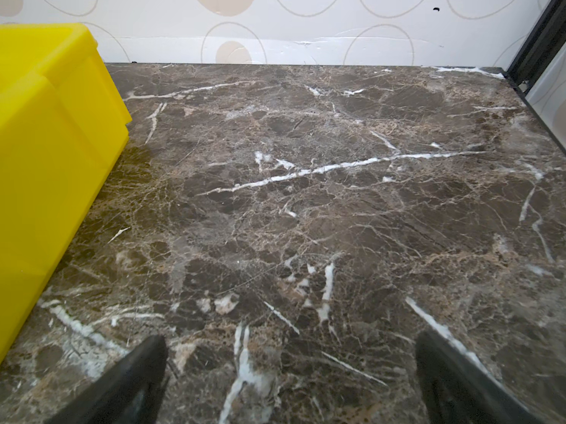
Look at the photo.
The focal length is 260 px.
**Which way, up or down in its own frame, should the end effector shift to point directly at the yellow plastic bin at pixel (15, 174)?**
up

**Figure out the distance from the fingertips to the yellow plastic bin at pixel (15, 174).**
7.0 inches

